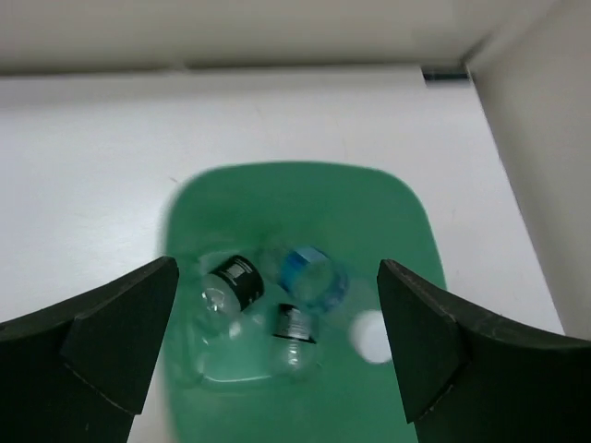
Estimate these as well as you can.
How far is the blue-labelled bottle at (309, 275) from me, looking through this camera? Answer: 397mm
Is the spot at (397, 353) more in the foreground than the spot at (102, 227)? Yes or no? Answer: Yes
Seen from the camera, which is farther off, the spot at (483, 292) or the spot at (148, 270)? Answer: The spot at (483, 292)
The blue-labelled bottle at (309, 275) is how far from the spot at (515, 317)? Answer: 422mm
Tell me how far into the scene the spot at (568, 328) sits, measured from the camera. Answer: 629mm
